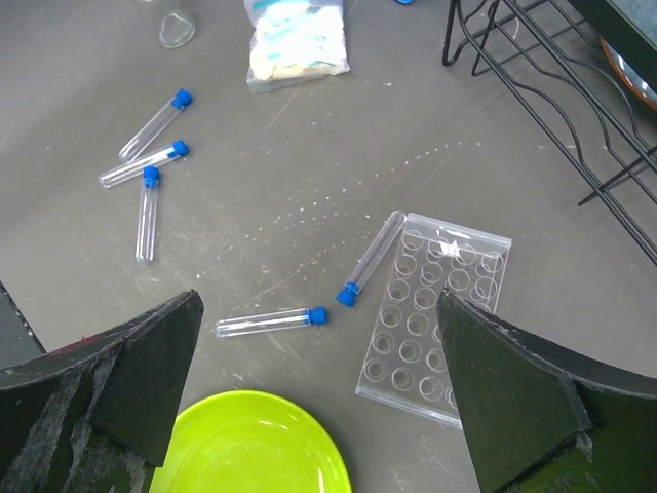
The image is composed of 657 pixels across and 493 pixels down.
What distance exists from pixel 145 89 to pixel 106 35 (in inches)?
3.52

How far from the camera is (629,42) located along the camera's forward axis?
0.18 m

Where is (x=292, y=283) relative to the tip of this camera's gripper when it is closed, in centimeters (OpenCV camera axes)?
(-2.5, 0.7, 17.4)

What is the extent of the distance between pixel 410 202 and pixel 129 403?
0.27 metres

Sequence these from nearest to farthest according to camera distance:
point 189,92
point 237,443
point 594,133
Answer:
1. point 237,443
2. point 594,133
3. point 189,92

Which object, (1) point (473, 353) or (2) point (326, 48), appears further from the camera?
(2) point (326, 48)

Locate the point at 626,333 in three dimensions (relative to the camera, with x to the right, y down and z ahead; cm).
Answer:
(21.6, 6.0, 28.8)

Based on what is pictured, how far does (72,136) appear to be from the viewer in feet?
1.27

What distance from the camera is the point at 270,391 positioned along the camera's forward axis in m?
0.30

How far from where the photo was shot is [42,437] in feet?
0.22

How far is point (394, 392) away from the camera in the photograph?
291 millimetres

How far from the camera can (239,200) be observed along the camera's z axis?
34.9 cm

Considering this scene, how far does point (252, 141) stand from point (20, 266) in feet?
0.77

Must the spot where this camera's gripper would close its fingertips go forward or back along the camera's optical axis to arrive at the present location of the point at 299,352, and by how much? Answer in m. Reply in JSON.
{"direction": "forward", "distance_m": 0.158}

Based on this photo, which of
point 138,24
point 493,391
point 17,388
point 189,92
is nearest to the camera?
point 17,388

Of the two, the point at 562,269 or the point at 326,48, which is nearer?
the point at 562,269

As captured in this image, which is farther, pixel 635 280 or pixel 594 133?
pixel 594 133

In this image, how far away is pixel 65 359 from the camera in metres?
0.09

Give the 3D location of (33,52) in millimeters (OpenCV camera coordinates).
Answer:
(-312, -208, 421)

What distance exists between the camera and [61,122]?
0.39m

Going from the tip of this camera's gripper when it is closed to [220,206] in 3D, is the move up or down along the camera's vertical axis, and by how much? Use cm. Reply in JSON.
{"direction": "up", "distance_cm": 5.7}

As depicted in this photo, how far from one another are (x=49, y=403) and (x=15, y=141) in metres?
0.44

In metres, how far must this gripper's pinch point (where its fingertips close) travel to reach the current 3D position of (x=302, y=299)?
0.17

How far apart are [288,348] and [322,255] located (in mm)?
78

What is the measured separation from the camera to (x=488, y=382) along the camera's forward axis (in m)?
0.11

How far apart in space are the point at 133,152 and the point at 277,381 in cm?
24.8

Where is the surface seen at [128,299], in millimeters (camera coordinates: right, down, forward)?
(-167, 41, 334)
